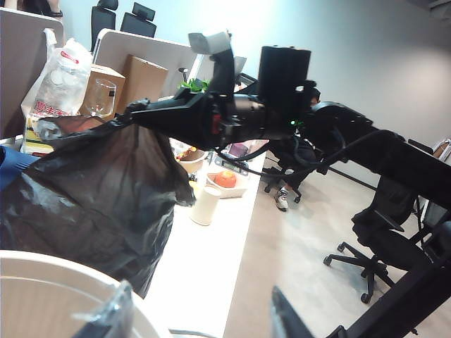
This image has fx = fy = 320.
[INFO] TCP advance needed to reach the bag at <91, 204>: 24 cm
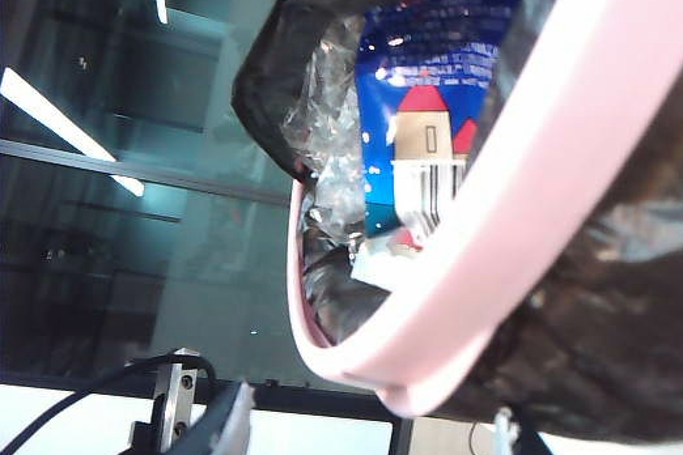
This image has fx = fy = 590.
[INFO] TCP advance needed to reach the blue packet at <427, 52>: 8 cm
